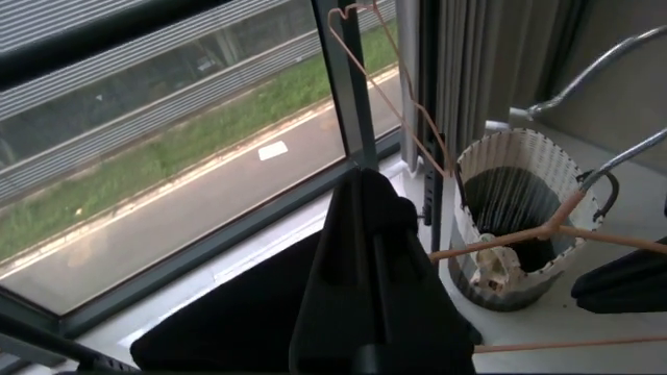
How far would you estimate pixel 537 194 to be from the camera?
109.8 cm

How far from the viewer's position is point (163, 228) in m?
1.34

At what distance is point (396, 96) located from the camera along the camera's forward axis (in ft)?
5.06

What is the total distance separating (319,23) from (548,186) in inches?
37.15

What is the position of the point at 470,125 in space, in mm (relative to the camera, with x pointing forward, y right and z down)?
(1480, 625, -270)

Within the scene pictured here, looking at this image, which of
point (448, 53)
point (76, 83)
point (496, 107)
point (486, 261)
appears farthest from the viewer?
point (496, 107)

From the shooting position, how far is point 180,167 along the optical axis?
123.3cm

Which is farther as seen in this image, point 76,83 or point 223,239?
point 223,239

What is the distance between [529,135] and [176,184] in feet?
4.01

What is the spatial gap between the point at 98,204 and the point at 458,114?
141.9 centimetres

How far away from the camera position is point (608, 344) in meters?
0.99

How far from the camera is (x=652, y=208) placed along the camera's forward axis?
1243 mm

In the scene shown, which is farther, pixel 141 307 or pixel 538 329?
pixel 141 307

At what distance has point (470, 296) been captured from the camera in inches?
43.09

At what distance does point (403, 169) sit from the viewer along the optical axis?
1577 mm

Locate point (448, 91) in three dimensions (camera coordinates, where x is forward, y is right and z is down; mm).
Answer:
(1314, 469, -373)

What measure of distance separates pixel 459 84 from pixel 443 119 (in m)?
0.14

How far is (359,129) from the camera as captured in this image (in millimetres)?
1393

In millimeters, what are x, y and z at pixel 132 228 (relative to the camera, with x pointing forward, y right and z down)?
(1271, -733, 158)

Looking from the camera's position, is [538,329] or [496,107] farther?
[496,107]

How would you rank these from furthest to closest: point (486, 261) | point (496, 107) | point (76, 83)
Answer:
point (496, 107)
point (76, 83)
point (486, 261)

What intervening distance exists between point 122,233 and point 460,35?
143.5cm

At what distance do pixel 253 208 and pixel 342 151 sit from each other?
1.586 ft
